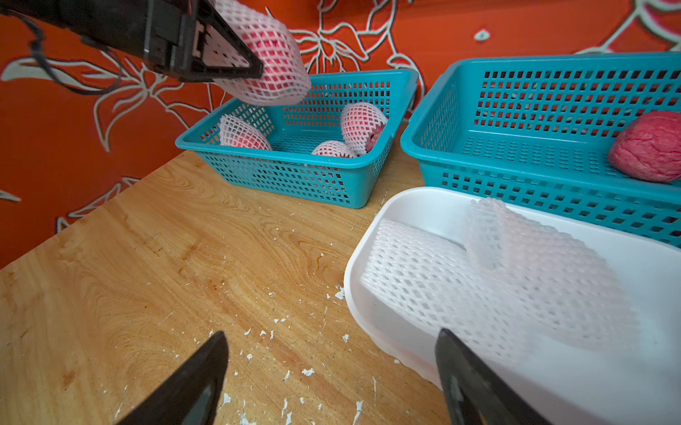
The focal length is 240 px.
1. How much reach is still needed along the approach axis to get level with the shallow white plastic tray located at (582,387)? Measure in cm. No need to be exact. Format: JSON
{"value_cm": 4}
2. If I wanted my jaws lined up with the shallow white plastic tray, how far would I slide sideways? Measure in cm. No need to be exact. Format: JSON Count right as positive.
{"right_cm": 19}
3. how far up or down should you move the gripper, in its own frame, to line up on the shallow white plastic tray? Measure in cm. No need to be exact. Format: JSON Count down as positive.
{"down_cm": 11}
